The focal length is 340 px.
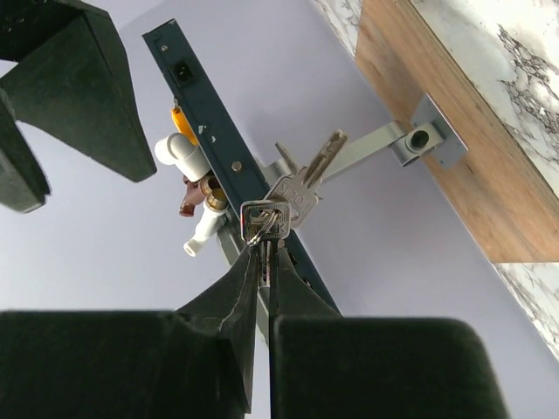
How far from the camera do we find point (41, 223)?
2.378 feet

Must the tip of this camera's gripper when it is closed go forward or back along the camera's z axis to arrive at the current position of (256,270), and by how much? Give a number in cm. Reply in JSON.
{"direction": "back", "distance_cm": 3.4}

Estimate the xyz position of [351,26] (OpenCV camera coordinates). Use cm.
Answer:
(12.5, -33.7, 61.1)

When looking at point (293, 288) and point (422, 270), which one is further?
point (422, 270)

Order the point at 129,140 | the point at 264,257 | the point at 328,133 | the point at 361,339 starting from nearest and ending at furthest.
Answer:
the point at 361,339 < the point at 264,257 < the point at 129,140 < the point at 328,133

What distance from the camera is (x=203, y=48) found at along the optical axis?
2.449ft

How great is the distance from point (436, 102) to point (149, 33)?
0.377 meters

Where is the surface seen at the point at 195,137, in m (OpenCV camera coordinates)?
(-0.103, -0.091, 0.408)

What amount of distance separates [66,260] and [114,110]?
2.233 ft

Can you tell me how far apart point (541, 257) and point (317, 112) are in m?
0.452

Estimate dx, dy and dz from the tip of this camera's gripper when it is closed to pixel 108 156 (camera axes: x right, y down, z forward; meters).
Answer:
(-0.076, -0.046, 0.013)

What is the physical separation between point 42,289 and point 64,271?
5.9 cm

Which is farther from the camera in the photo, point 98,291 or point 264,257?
point 98,291

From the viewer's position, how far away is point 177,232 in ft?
2.268

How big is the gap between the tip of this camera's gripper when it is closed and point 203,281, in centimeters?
55.3

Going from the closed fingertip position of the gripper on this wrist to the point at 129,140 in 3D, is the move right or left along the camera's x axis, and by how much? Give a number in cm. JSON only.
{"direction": "left", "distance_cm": 6.4}

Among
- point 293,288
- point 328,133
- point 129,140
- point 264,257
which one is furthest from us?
point 328,133

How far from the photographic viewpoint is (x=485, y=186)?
0.464 m

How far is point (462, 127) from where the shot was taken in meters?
0.442

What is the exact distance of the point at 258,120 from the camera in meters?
0.706

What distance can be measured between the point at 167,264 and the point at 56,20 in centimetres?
58.0

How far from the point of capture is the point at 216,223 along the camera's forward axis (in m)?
0.411

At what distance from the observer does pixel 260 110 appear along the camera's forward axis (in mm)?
709

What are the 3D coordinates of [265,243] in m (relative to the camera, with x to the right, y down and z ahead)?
(-0.007, 0.012, 0.134)

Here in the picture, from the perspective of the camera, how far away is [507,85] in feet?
1.157

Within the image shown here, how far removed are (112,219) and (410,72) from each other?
0.621 metres

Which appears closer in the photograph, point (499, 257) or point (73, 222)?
point (499, 257)
